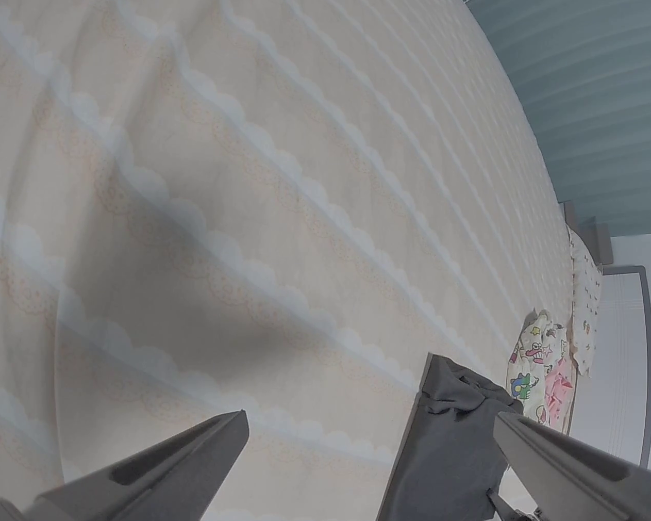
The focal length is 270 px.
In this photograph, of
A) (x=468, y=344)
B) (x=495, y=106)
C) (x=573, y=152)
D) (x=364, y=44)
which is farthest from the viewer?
(x=573, y=152)

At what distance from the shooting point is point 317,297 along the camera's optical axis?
19.3 centimetres

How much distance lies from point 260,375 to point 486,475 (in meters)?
0.394

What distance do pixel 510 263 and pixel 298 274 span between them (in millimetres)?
455

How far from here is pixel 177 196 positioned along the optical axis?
0.483 ft

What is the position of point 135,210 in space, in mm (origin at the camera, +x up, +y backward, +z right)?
(29, -133, -104)

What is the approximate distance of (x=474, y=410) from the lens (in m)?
0.271

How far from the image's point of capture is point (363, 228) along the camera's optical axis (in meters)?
0.227

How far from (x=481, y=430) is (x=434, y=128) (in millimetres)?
421

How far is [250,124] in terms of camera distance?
0.179 m

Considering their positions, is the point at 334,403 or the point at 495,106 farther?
the point at 495,106

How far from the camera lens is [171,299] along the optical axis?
139mm

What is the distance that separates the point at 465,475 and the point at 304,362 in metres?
0.294

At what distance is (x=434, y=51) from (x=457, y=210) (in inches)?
12.22

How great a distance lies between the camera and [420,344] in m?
0.254

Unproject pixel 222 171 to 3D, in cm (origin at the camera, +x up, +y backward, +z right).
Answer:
(5.7, -16.5, -6.6)

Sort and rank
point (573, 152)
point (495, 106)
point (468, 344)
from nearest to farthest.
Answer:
point (468, 344)
point (495, 106)
point (573, 152)

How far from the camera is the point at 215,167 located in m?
0.163

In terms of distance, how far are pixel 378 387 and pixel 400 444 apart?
0.075 metres

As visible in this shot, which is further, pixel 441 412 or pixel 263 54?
pixel 441 412

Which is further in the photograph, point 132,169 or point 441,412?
point 441,412

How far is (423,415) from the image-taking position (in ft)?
0.746

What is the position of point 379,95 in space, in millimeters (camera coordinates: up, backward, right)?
(181, -266, 53)
